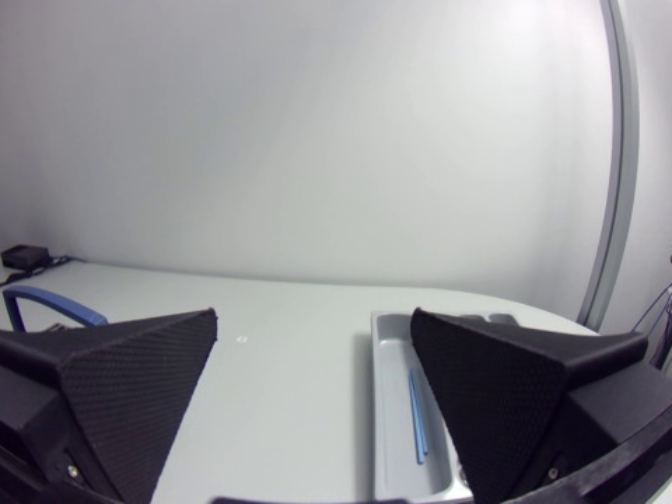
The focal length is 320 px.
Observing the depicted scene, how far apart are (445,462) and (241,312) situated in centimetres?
50.3

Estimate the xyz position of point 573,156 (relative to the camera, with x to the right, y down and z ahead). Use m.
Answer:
(0.664, -0.253, 0.674)

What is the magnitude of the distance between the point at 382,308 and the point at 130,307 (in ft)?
1.914

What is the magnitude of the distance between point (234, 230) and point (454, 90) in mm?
649

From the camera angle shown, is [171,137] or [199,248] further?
[199,248]

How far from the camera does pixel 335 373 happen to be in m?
0.488

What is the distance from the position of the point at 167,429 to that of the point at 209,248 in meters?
0.805

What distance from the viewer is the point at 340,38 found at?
616mm

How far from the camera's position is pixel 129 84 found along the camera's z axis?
656 millimetres

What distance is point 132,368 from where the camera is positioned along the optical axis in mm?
53

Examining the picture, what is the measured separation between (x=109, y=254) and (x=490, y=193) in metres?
1.133

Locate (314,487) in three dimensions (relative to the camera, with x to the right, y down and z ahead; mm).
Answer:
(-20, 265, 284)

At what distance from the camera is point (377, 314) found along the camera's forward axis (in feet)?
1.833

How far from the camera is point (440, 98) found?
657mm

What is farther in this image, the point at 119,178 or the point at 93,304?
the point at 119,178

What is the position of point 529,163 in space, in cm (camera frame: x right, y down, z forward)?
(50.6, -22.2, 69.3)

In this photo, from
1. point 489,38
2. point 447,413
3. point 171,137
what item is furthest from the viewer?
point 171,137

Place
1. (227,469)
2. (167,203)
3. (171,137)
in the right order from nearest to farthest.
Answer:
(227,469) → (171,137) → (167,203)

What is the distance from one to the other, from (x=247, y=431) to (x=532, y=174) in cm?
83.8

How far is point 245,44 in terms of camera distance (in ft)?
2.047

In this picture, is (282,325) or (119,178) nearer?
(282,325)

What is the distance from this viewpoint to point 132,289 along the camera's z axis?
71.0 cm

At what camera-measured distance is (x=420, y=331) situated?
0.099 m
